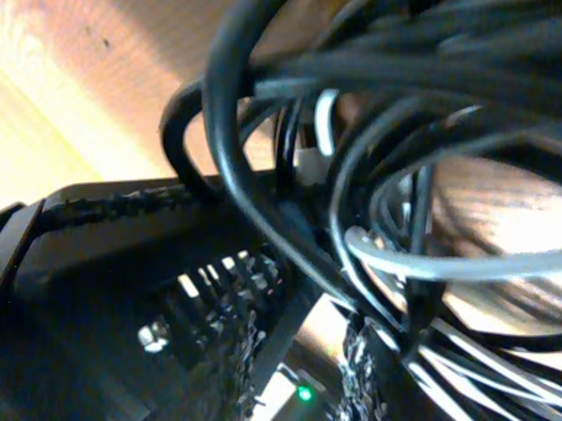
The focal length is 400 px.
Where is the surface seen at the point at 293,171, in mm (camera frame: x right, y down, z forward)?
(3, -10, 100)

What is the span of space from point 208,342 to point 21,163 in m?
0.765

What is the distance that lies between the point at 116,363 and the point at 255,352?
0.032m

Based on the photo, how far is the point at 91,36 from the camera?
0.187 metres

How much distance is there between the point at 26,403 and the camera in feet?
0.195

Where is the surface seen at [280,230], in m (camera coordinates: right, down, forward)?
(0.000, 0.004, 0.077)

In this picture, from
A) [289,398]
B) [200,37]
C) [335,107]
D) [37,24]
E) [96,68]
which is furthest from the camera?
[289,398]

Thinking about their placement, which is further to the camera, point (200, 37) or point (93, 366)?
point (200, 37)

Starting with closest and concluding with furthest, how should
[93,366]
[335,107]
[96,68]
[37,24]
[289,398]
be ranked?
[93,366] → [335,107] → [96,68] → [37,24] → [289,398]

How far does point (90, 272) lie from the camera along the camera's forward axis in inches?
2.73

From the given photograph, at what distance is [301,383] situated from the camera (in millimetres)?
429

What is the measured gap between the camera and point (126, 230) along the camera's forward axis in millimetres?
82

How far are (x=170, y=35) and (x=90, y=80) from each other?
0.489ft

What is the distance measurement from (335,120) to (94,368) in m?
0.072

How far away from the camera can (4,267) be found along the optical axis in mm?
75

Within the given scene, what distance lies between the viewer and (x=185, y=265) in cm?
8.0

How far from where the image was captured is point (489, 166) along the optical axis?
0.246 ft

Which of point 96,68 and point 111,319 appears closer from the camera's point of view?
point 111,319

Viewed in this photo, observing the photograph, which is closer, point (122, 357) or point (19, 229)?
point (122, 357)

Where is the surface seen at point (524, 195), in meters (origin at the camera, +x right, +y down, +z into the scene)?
(0.046, -0.003, 0.074)

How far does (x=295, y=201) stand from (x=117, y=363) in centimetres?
5.0

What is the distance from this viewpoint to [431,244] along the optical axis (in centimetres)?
10.8
